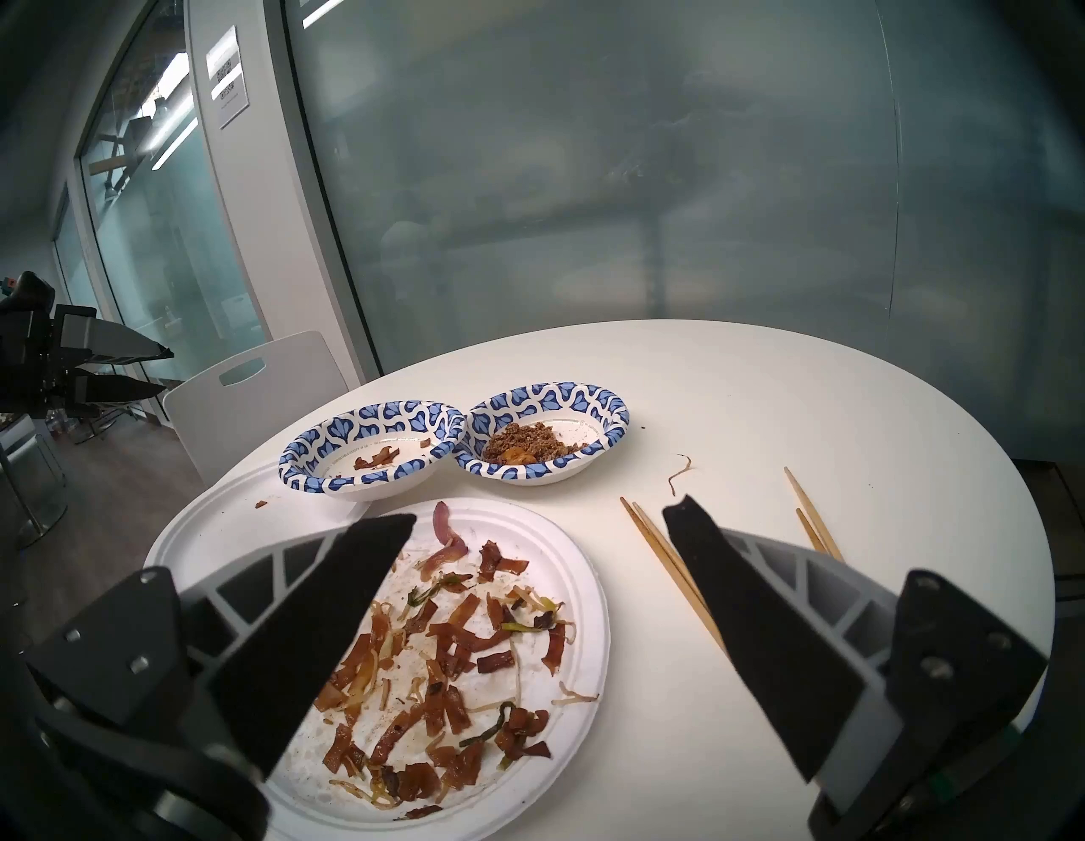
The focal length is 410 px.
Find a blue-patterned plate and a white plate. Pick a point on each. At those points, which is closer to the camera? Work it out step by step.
Blue-patterned plate: at (424, 430), depth: about 46.5 cm
White plate: at (220, 527), depth: about 40.7 cm
Depths: 40.7 < 46.5
Closer to the camera: white plate
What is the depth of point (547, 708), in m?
0.21
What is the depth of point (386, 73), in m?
0.86
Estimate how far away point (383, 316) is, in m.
1.25
